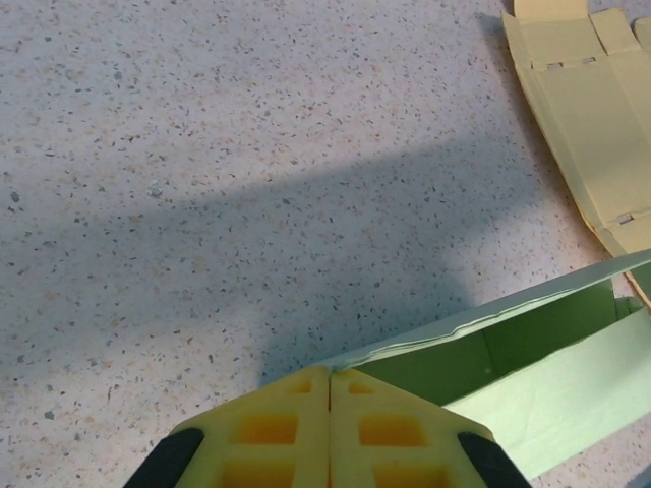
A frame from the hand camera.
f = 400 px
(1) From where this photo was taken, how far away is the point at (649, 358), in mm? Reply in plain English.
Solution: The point at (649, 358) lies at roughly 150 millimetres from the camera.
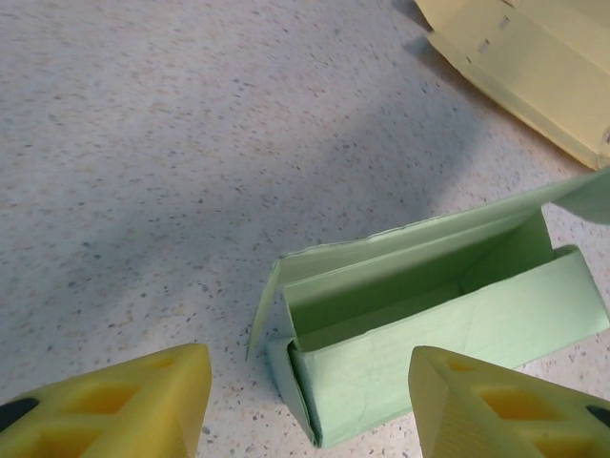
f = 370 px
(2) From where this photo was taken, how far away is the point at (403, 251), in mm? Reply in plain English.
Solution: The point at (403, 251) lies at roughly 165 millimetres from the camera.
